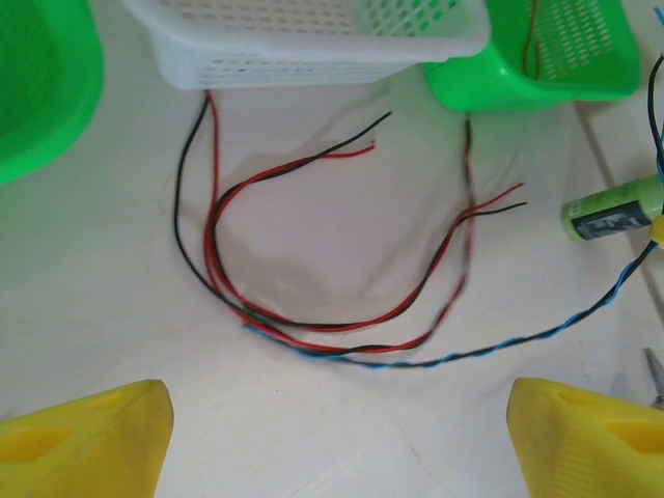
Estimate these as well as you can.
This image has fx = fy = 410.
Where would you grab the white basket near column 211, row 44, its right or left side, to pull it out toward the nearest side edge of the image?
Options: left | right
left
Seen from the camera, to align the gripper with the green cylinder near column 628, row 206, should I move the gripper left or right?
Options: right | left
right
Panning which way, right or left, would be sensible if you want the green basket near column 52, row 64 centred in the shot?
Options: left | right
left
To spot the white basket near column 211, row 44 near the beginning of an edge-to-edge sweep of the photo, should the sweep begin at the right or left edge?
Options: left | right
left
